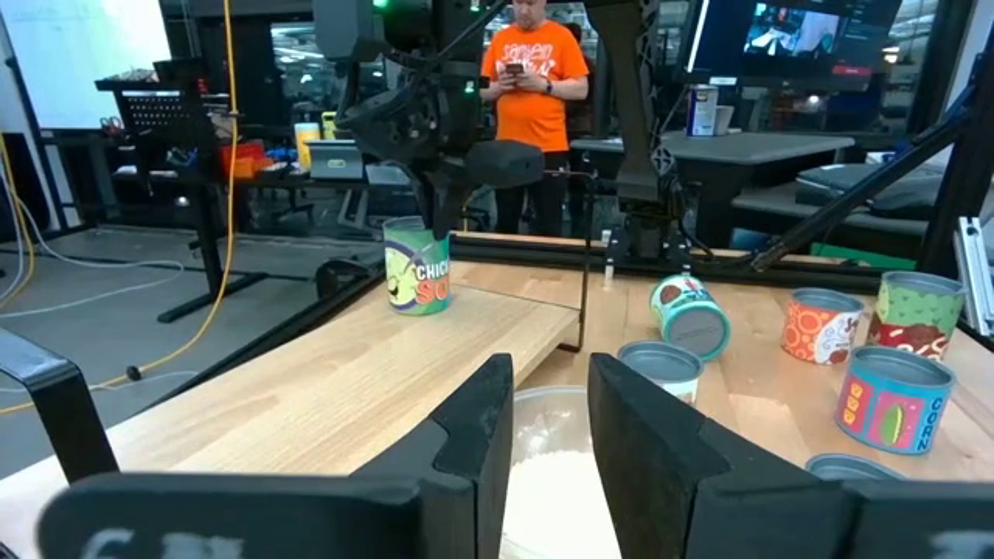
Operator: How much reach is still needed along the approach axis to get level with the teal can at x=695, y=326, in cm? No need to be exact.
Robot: Close to 34 cm.
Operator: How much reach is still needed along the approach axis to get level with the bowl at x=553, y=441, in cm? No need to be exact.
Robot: Close to 20 cm.
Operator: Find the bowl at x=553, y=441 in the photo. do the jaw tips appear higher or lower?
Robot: The jaw tips are higher in the photo.
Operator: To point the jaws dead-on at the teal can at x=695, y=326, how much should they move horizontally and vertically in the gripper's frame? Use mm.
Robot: You'd move 174 mm to the right and 147 mm down.
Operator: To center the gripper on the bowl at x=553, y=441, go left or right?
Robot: Right, judging by the image.
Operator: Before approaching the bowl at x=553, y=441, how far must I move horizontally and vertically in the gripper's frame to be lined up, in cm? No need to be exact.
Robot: Aligning the claw with the bowl at x=553, y=441 in the gripper frame takes 3 cm to the right and 17 cm down.
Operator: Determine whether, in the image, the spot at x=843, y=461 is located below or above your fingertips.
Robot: The spot at x=843, y=461 appears below the fingertips in the image.
